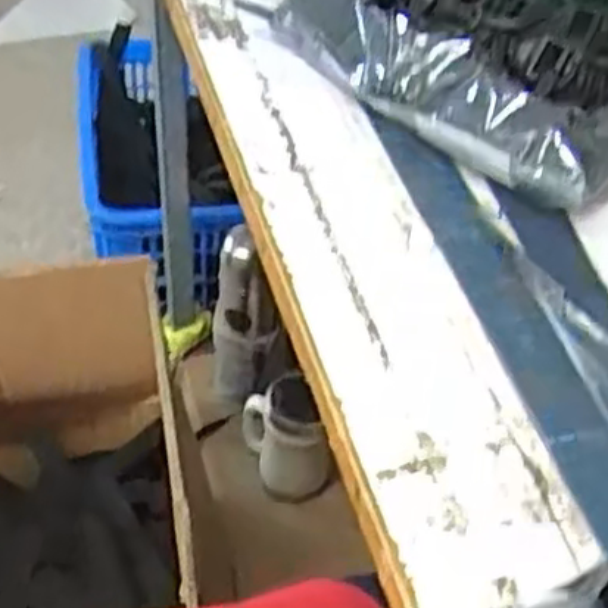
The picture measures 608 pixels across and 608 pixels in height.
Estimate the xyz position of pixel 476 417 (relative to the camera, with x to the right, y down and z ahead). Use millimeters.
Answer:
(83, 55, 478)

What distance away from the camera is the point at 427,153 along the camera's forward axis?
0.613 meters

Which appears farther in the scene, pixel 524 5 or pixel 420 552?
pixel 524 5

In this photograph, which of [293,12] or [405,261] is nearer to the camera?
[405,261]

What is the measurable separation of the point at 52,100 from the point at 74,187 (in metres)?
0.179

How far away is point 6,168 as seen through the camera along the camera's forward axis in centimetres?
167.8

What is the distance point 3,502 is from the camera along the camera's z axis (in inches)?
40.76

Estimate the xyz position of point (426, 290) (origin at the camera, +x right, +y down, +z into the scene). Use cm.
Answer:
(6.7, -0.7, 54.1)

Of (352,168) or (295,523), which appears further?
(295,523)

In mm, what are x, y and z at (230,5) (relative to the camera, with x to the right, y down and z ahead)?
(-52, -213, 729)

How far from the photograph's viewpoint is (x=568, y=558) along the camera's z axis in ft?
1.393

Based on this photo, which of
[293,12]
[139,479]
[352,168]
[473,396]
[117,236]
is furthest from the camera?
[117,236]

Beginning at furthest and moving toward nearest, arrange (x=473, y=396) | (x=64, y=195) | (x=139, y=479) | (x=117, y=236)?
(x=64, y=195) → (x=117, y=236) → (x=139, y=479) → (x=473, y=396)

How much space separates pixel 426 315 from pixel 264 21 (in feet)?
0.908

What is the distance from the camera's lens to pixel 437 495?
444mm

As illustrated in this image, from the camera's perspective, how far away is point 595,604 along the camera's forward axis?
1.222 feet

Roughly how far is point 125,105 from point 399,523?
1.219m

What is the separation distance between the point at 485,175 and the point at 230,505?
617mm

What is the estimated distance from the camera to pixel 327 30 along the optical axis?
673 mm

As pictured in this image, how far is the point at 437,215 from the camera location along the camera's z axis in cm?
59.2

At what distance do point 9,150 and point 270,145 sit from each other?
1155 millimetres

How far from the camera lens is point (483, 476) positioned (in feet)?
1.489

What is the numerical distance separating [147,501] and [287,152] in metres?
0.517
